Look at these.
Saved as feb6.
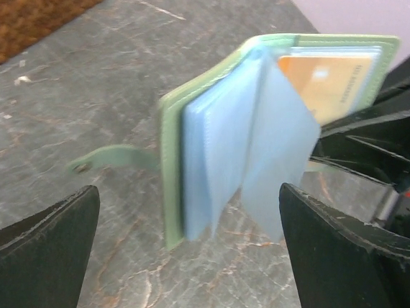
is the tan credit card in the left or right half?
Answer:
right
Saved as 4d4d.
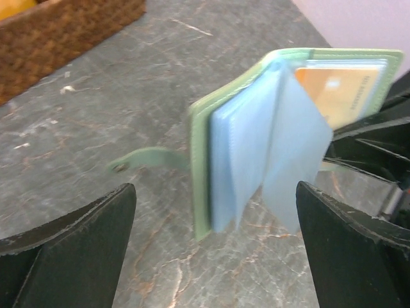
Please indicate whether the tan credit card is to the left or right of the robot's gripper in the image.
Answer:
right
